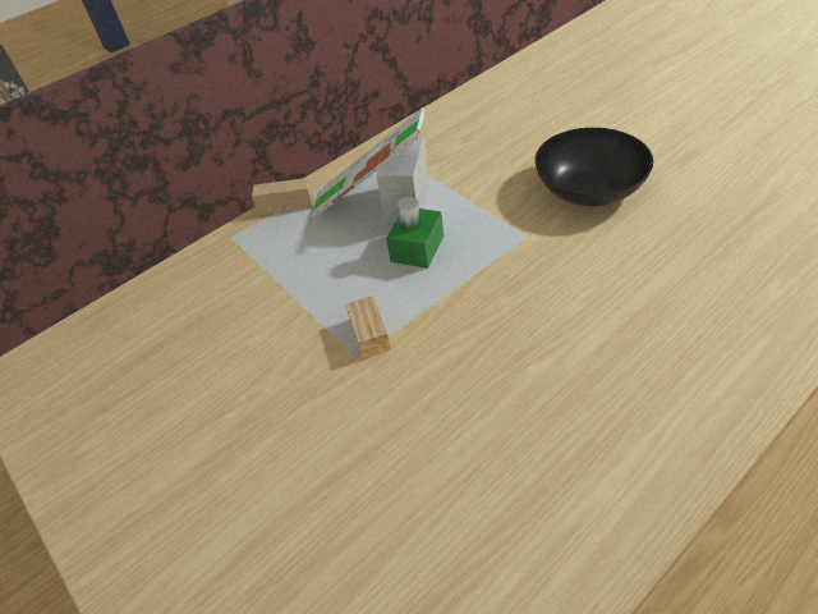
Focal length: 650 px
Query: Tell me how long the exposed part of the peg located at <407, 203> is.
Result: Around 37mm
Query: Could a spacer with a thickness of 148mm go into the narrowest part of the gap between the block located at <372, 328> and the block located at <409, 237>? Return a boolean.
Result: False
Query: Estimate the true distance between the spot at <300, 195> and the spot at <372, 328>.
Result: Around 311mm
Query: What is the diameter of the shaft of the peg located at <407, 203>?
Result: Around 28mm
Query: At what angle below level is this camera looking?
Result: Around 47°
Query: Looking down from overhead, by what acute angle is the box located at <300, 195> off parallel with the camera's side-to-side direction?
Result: Around 4°
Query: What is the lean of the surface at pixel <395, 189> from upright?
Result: Around 0°
